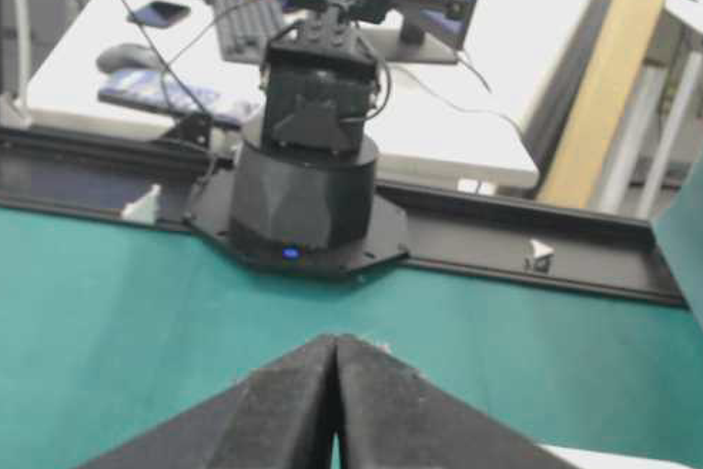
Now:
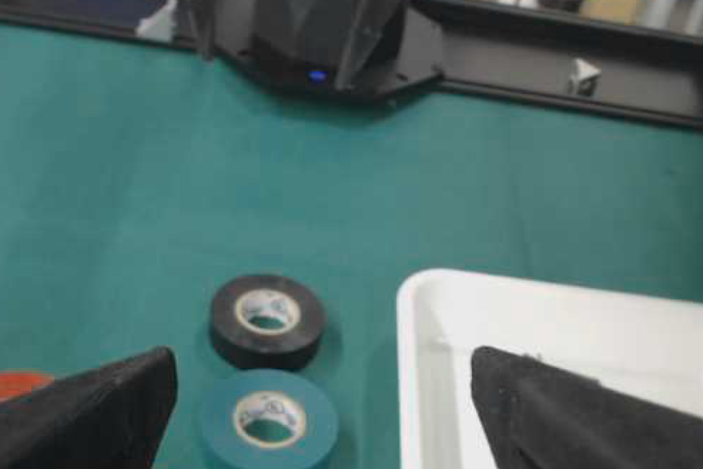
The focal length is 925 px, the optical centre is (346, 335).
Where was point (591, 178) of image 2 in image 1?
[550, 346]
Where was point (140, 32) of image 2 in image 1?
[125, 215]
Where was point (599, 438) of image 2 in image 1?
on the gripper
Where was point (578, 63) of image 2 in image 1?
[533, 243]
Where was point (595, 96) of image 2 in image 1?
[550, 272]
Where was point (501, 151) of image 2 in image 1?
[465, 321]
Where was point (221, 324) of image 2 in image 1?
out of view
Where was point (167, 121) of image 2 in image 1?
[149, 294]
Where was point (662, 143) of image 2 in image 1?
[615, 314]
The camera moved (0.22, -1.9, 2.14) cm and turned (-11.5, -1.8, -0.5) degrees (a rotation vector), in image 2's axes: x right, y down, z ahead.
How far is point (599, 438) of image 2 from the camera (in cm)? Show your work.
Same point in image 1: it moves with the camera, so can't triangulate
Depth ≈ 10.2 cm
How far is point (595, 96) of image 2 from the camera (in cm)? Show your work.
Same point in image 1: (550, 272)
Lens distortion: small
With the camera's turn undone = (550, 272) rotated by (11.5, 1.8, 0.5) degrees = (590, 81)
Disparity in y = 81 - 96 = -15 px
Pixels from centre = 81 - 335 = -254 px
Depth = (focal length · move down - pixels from centre · move ahead) / disparity = (925 · (-1.9) - (-254) · 2.14) / (-15) = (-1757.5 - (-543.56)) / (-15) = -1213.94 / (-15) = 80.9 cm
